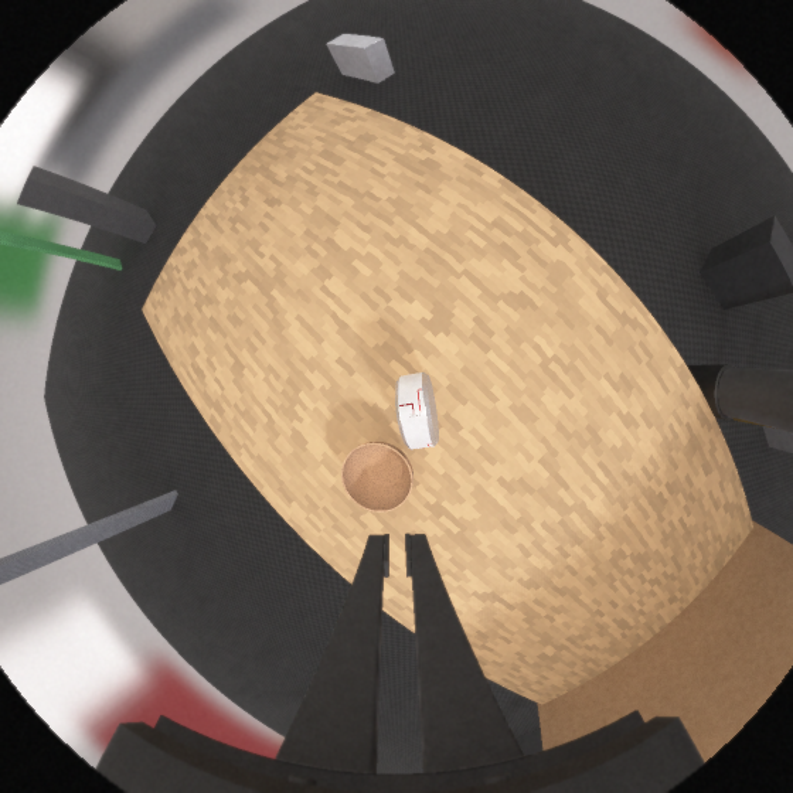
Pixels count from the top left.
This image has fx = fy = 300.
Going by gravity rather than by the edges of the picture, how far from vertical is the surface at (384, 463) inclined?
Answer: 90°
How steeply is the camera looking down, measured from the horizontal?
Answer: 78°
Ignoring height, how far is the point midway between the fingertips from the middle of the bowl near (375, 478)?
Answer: 3.5 inches
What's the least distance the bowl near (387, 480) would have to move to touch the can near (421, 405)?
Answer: 0.6 inches
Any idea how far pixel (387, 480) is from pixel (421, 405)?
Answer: 5.9 inches
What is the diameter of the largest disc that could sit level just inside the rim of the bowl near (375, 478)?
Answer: 3.4 inches
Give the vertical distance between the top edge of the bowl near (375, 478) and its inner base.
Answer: 1.6 inches
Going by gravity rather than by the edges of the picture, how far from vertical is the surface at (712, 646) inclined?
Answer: 0°
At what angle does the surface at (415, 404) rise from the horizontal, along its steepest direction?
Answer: 15°
